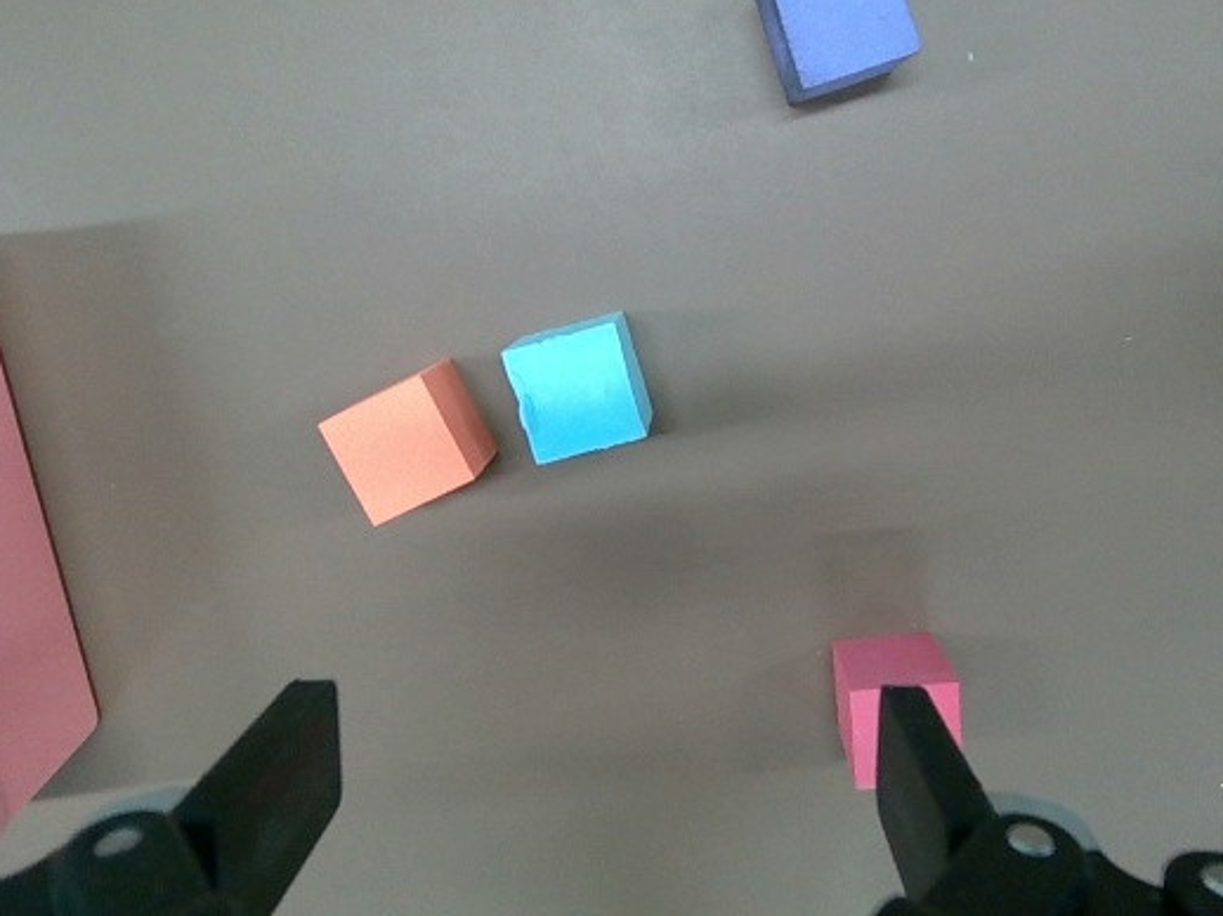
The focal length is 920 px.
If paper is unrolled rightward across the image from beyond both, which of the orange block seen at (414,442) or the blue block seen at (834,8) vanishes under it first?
the orange block
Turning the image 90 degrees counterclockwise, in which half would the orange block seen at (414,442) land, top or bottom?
bottom
